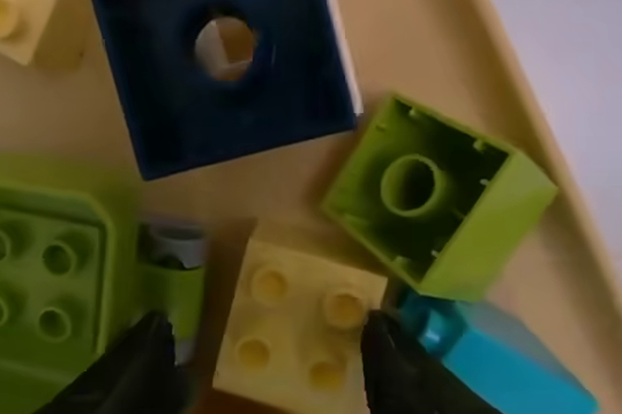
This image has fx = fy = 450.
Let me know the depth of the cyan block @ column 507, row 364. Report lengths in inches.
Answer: 3.4
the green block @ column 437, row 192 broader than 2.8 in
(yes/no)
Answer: No.
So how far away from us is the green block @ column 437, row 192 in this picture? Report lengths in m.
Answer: 0.089
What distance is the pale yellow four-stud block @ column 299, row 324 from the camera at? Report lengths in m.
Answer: 0.103
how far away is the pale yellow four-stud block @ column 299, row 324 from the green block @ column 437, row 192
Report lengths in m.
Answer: 0.043
